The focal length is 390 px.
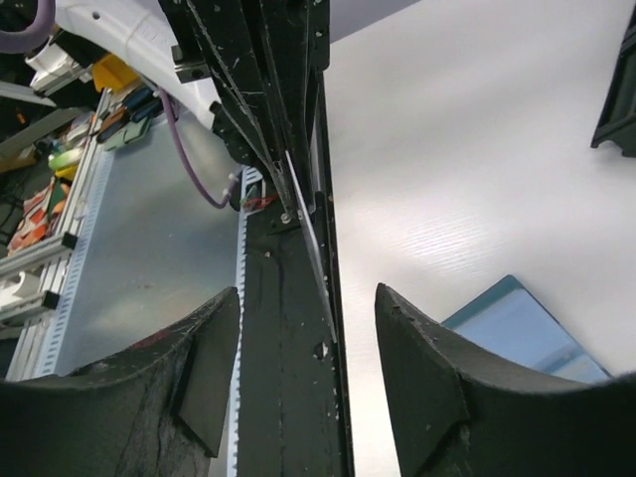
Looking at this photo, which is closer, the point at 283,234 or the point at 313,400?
the point at 313,400

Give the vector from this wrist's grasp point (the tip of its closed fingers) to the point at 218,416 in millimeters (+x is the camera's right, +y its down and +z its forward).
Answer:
(-24, 28, -42)

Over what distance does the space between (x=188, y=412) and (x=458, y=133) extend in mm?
454

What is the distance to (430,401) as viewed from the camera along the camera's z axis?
0.076 meters

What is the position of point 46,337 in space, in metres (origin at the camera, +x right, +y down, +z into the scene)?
(-0.454, 0.160, 0.643)

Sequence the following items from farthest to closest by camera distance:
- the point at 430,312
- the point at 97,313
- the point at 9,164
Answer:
the point at 9,164 > the point at 97,313 > the point at 430,312

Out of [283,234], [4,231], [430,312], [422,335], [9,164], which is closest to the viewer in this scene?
[422,335]

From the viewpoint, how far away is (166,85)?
1.400ft

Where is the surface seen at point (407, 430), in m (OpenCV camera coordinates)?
(0.022, 0.046, 0.093)

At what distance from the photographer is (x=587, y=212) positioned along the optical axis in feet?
1.165

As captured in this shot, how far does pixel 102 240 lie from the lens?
695mm

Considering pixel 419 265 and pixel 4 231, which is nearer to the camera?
pixel 419 265

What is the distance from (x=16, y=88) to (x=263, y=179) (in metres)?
2.459

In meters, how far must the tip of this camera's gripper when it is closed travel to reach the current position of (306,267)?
0.319

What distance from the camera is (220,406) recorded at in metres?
0.109

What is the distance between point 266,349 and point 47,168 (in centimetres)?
318.1

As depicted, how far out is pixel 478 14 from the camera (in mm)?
531

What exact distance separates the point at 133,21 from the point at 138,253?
1.158 ft

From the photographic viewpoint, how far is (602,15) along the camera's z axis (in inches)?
17.33

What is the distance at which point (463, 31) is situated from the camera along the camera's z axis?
0.529m

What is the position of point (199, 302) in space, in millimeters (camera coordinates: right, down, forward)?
(-159, 81, 520)

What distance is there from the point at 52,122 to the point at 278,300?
3.145 meters

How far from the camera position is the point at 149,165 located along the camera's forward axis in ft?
2.431

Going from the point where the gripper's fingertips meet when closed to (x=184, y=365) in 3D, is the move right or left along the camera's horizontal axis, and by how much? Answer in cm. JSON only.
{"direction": "left", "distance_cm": 2.4}

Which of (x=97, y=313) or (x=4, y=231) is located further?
(x=4, y=231)

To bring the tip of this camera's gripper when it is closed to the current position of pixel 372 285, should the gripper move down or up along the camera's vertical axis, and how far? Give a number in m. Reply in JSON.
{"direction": "down", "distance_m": 0.027}

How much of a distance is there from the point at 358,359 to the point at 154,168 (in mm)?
547
